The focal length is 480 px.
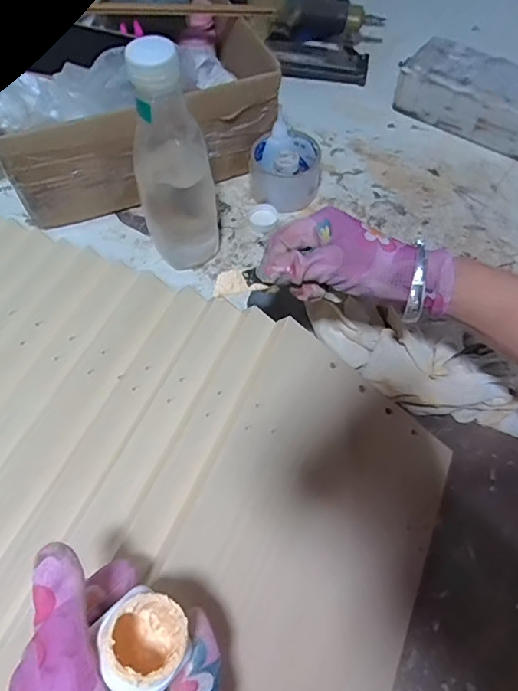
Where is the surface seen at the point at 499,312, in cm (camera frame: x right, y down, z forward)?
(16.8, -2.3, 33.2)

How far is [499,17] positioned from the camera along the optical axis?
783 mm

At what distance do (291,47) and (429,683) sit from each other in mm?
790

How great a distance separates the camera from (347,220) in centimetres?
35.7

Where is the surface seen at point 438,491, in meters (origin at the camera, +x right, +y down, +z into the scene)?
(0.149, 0.121, 0.395)

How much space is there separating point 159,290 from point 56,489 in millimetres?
152

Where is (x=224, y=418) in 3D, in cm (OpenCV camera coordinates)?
(-2.2, 4.7, 30.8)

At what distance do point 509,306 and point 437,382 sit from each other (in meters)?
0.115

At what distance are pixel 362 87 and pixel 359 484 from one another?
625 millimetres

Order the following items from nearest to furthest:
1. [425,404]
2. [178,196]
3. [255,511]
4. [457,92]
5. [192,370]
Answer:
1. [255,511]
2. [192,370]
3. [425,404]
4. [178,196]
5. [457,92]

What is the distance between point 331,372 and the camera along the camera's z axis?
35.4cm

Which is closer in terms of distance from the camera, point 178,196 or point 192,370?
point 192,370

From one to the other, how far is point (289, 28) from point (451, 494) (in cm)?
71.3

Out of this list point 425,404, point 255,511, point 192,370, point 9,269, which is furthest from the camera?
point 425,404

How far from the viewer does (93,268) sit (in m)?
0.358

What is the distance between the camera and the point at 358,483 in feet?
1.149

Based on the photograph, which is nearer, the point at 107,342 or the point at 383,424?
the point at 107,342

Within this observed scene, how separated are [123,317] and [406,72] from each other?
570mm

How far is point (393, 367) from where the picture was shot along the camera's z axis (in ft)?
1.399

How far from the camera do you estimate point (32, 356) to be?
321 mm

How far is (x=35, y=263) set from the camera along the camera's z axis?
358 mm

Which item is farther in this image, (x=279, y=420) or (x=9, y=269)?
(x=9, y=269)

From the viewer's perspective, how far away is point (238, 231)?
1.895ft
